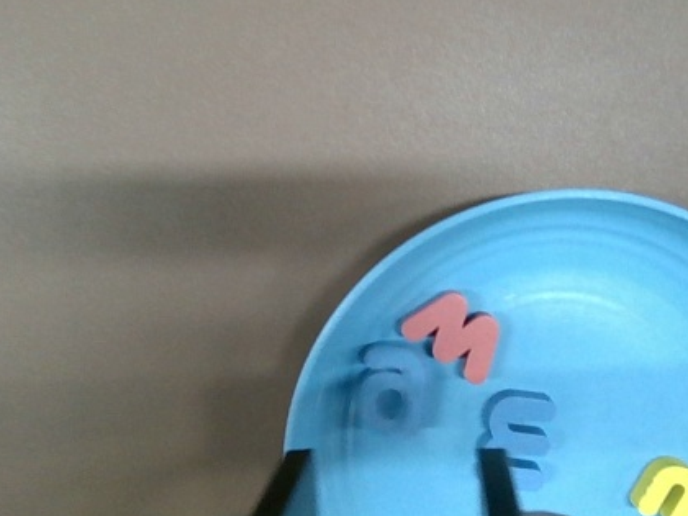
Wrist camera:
Is the closest approach of the TCP's axis to the blue plate at (x=654, y=339) within 50 mm?
no
Is the closest approach of the TCP's axis to the red letter at (x=461, y=336) within 10 mm?
no
how far forward along the tool axis is the blue plate at (x=654, y=339) relative to the finger tips
~71 mm
If we only count the gripper's forward direction, how far is the red letter at (x=461, y=336) from the fingertips?
~66 mm
